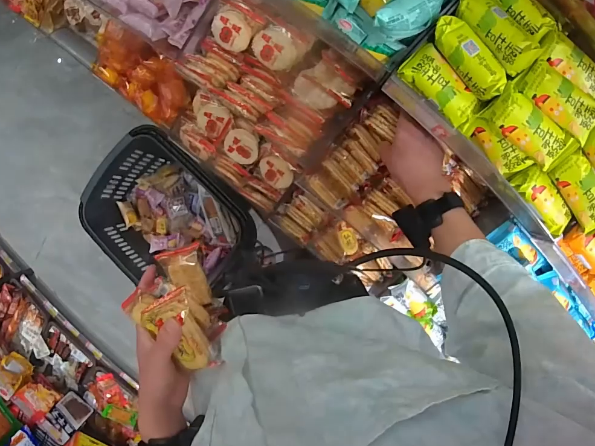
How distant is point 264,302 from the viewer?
500 millimetres

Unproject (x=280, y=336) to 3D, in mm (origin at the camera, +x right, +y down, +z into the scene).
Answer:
(-18, 119, 378)

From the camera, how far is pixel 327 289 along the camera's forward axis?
0.500 m

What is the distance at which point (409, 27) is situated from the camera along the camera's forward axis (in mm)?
332

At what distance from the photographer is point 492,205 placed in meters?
0.650

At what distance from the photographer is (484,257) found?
38.6 cm

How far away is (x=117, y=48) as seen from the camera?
71.7 cm

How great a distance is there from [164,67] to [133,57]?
0.312ft

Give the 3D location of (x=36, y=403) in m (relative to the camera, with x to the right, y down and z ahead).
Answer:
(-0.998, 0.640, 1.013)

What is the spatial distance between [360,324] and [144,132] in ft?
2.868

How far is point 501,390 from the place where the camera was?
8.55 inches

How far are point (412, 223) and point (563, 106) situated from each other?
260 millimetres

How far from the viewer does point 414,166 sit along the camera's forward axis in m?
0.482

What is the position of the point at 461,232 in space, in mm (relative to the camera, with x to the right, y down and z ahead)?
(204, 8, 431)

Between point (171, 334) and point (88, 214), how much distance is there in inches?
33.79

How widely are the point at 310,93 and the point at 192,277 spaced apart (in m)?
0.343

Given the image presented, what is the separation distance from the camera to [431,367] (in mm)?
259
